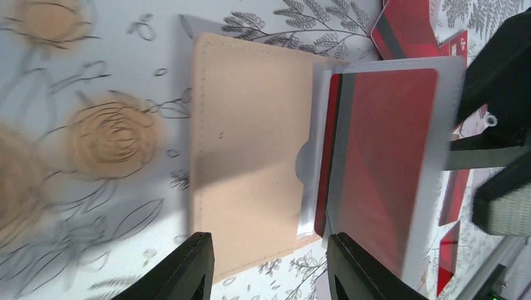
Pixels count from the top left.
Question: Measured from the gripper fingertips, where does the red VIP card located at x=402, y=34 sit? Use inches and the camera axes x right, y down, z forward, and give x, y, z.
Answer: (3.4, -4.3, 3.2)

